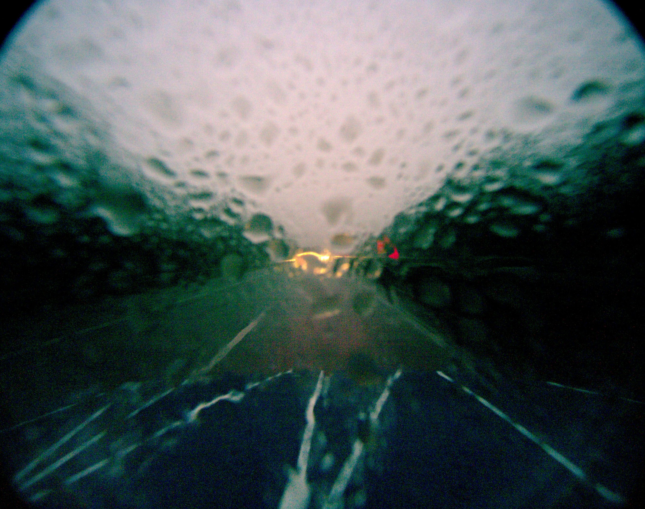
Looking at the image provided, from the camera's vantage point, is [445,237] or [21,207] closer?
[21,207]

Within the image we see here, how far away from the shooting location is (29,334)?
5.57 metres

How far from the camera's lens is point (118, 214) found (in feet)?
80.3

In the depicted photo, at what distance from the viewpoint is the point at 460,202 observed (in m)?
59.4

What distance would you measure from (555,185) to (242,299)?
46.4 m

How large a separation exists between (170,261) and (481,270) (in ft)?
115

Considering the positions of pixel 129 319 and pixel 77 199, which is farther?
pixel 77 199

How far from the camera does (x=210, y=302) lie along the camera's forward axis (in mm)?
8715

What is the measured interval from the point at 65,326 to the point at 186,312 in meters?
2.78

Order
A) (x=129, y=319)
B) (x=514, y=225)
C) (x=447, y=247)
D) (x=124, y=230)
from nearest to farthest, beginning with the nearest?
(x=129, y=319) < (x=124, y=230) < (x=514, y=225) < (x=447, y=247)

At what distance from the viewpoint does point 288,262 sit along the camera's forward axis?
56327 millimetres

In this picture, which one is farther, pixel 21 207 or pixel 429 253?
pixel 429 253

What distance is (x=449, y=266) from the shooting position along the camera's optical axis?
6917 millimetres

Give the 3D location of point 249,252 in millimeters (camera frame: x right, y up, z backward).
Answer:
(-13490, 832, -41178)

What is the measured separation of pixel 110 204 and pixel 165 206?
46409 millimetres

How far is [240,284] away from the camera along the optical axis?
1477 cm

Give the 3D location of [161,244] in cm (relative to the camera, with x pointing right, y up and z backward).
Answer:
(-3165, 250, -4415)

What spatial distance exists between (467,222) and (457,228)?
19.4 meters

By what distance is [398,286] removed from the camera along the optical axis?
9.82 m

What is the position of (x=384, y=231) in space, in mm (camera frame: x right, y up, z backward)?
(20357, 8488, -76252)

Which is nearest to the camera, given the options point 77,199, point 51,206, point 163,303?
point 163,303

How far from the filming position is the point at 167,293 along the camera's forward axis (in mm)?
11527

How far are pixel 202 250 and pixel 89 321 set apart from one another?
3369 cm
